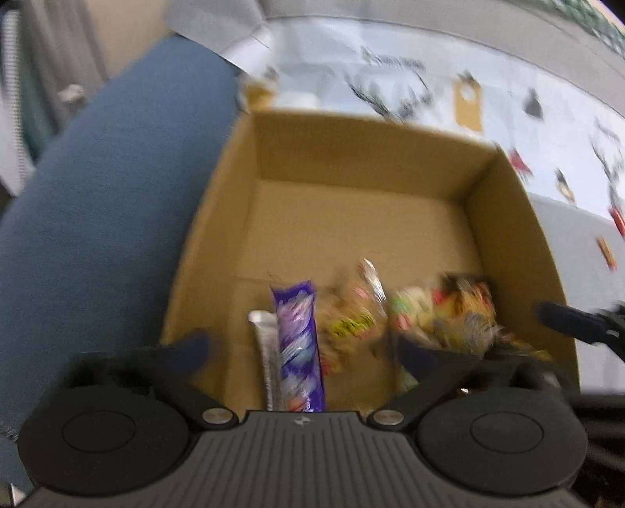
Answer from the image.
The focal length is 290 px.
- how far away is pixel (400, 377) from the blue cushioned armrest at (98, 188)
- 277 mm.
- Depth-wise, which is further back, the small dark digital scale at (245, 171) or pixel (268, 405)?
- Small dark digital scale not visible.
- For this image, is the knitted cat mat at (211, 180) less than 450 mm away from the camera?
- Knitted cat mat not found.
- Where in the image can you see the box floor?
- (352, 227)
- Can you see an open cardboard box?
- Yep.
